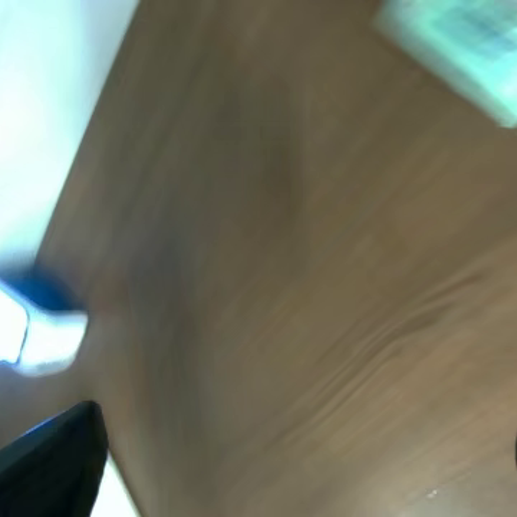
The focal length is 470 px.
In this image, the depth of the green packet at (500,45) is roughly 296 millimetres.
To center on the green packet at (500,45), the arm must translate right.
